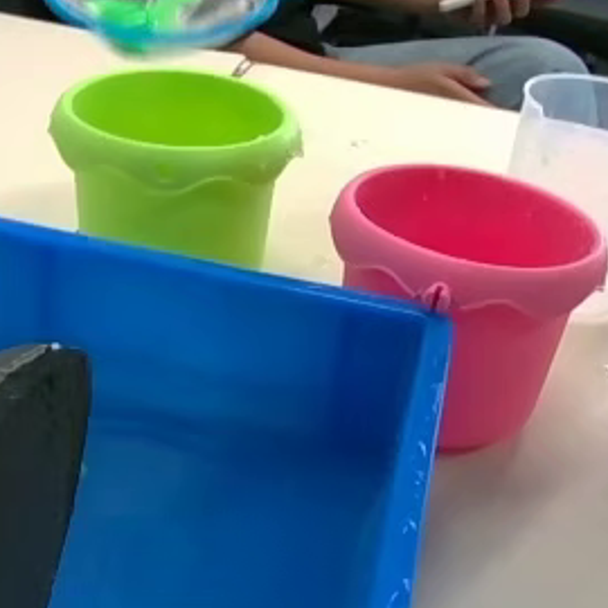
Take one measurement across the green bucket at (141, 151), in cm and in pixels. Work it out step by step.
True size ~ 9.5 cm
Edge pixels: (53, 133), (273, 179)
Size in the image = sqrt((273 - 53)**2 + (179 - 133)**2) = 225 px
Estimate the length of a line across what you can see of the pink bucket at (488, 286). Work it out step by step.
True size ~ 11.2 cm
Edge pixels: (417, 164), (544, 382)
Size in the image = sqrt((544 - 417)**2 + (382 - 164)**2) = 252 px
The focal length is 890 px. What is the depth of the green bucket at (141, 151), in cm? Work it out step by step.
Distance from the camera = focal length * true size / size in the image = 890 * 9.5 / 225 = 37.6 cm
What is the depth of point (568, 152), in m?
0.414
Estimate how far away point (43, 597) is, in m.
0.085
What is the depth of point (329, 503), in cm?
32.2
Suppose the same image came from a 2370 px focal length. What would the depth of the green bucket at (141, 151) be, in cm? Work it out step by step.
Distance from the camera = focal length * true size / size in the image = 2370 * 9.5 / 225 = 100.1 cm
